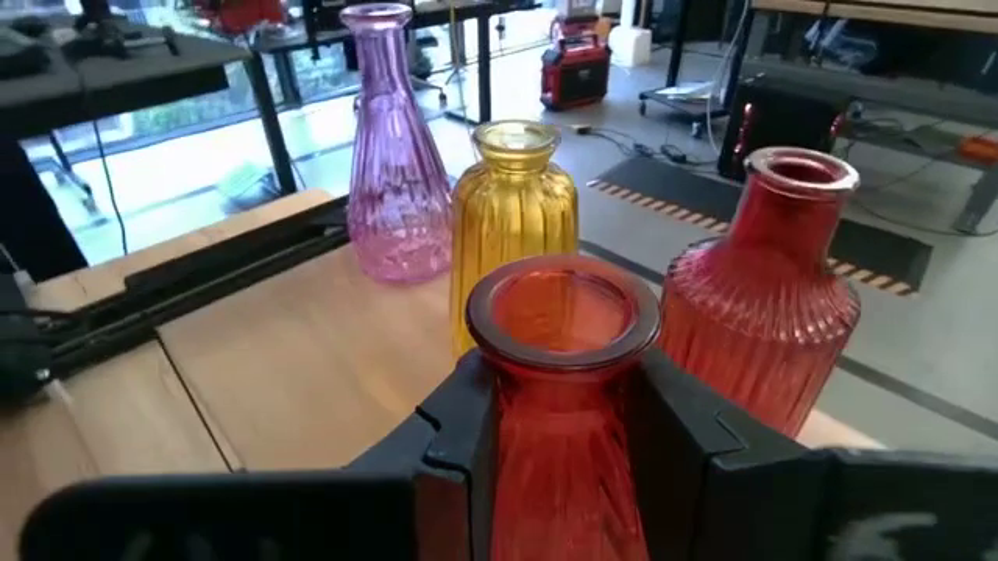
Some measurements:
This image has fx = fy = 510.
1. To get the amber vase at (515,195) straight ahead of the gripper, up or down in its camera view? Tell me briefly.
In the picture, up.
2. Tell me the sideways offset of the red vase at (760,310) relative to the end effector. Tell me briefly.
6.1 cm to the right.
3. Give me the side offset to the ribbed pink vase at (399,187), measured from the fingertips. Tell me briefly.
It comes to 7.2 cm to the left.
